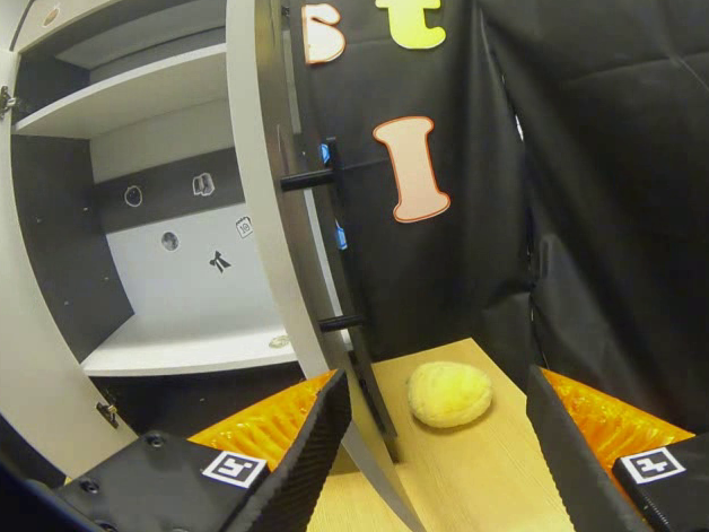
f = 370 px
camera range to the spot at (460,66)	887 millimeters
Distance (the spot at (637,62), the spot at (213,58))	695 millimeters
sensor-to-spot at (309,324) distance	179 millimeters
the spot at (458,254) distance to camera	1020 millimeters
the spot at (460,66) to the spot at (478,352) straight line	940 millimeters
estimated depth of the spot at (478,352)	897 millimeters
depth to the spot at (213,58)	356 millimeters
